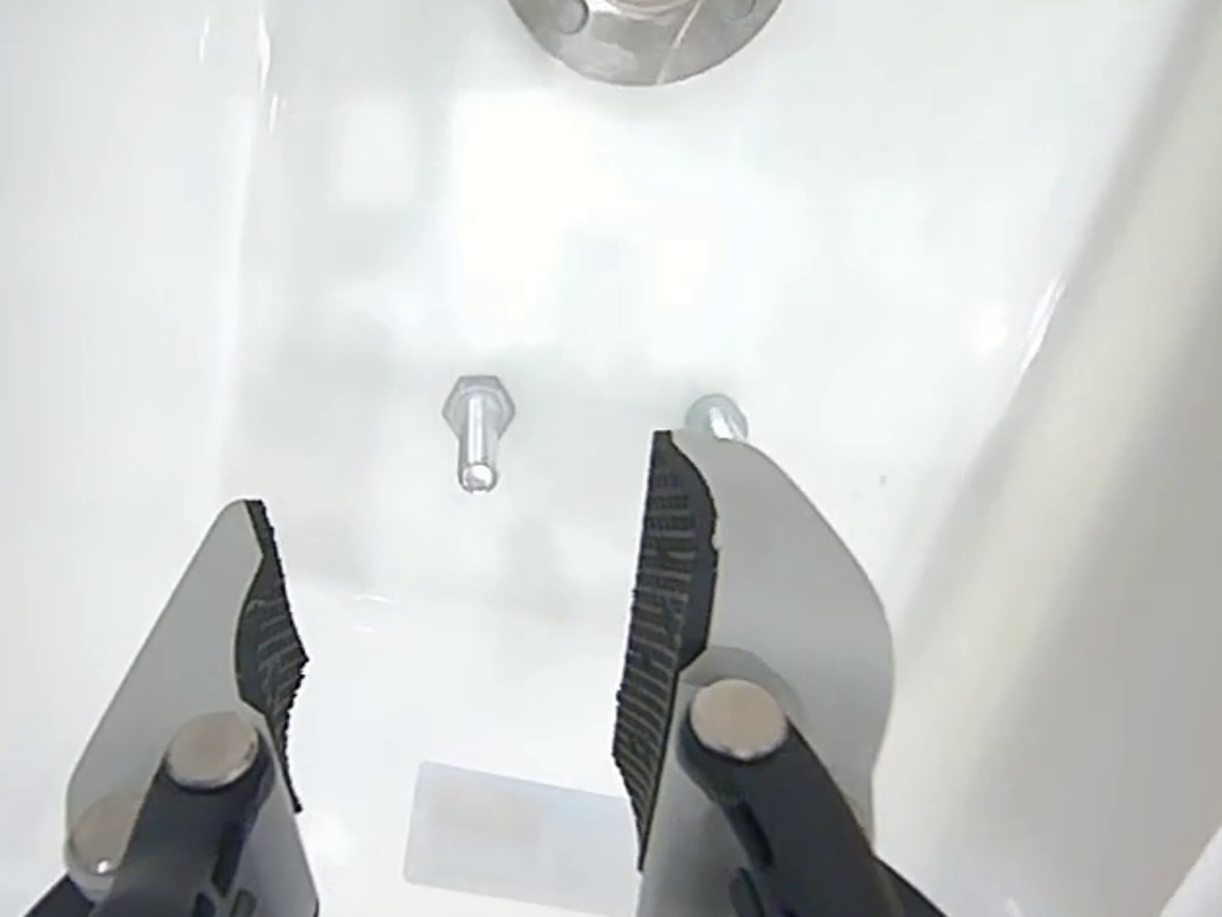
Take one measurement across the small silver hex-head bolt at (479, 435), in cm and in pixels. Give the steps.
Actual size ≈ 2.5 cm
Endpoints: (479, 374), (479, 493)
Size in pixels = 493 − 374 = 119 px
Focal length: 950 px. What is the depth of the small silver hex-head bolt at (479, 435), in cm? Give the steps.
Distance = focal length × actual size / size in pixels = 950 × 2.5 / 119 = 20.0 cm
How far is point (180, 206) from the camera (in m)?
0.186
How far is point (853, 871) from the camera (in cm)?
7.6
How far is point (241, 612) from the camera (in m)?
0.105
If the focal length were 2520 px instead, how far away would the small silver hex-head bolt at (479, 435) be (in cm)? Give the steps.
Distance = focal length × actual size / size in pixels = 2520 × 2.5 / 119 = 52.9 cm
